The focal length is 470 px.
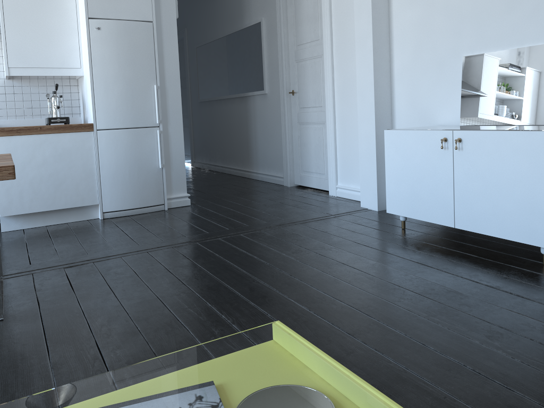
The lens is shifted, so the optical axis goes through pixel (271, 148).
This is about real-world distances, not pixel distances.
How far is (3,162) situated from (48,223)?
204cm

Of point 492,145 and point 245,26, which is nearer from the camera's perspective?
point 492,145

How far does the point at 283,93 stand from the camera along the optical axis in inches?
220

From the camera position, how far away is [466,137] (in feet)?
9.22

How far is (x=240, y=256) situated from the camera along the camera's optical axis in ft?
9.69

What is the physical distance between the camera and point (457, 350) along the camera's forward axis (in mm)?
1692

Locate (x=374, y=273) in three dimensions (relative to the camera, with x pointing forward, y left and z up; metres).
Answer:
(2.53, -0.55, -0.68)

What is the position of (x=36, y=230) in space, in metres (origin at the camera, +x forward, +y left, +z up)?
(3.95, 1.99, -0.69)

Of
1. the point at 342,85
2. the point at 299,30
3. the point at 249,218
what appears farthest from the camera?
the point at 299,30

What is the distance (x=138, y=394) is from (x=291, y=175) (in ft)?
17.0

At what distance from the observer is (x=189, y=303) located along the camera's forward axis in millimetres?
2238

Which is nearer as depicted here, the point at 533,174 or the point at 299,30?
the point at 533,174

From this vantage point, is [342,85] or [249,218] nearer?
[249,218]

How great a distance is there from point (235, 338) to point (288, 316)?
6.05m

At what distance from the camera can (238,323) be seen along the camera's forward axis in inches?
78.8

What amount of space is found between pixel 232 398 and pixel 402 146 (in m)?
7.16

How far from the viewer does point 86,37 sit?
4151 mm

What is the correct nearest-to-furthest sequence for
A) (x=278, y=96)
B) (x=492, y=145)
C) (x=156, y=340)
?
(x=156, y=340) < (x=492, y=145) < (x=278, y=96)

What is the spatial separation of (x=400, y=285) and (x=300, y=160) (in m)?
3.26

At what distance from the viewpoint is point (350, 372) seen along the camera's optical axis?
2.85 ft

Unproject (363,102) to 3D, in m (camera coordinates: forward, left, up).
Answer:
(4.12, -0.80, 0.40)

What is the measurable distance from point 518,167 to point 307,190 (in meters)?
2.96

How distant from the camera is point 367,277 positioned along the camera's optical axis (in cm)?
247
